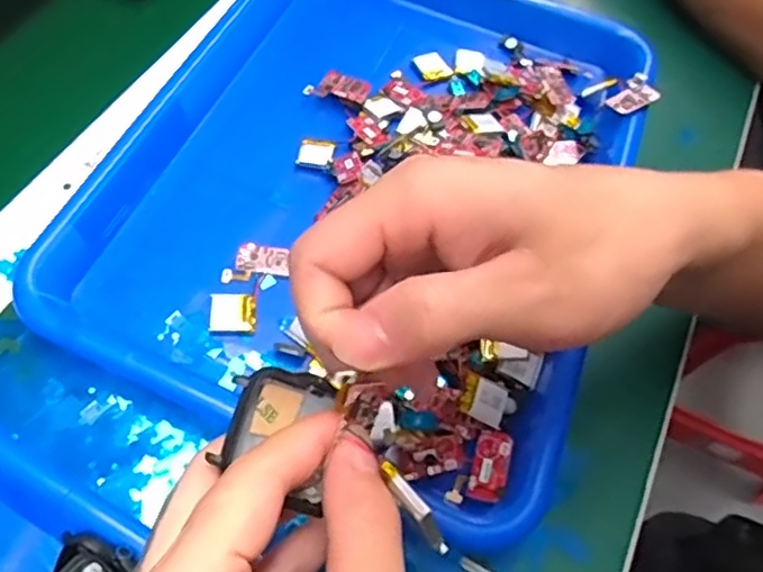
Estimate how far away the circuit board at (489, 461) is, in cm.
28.6
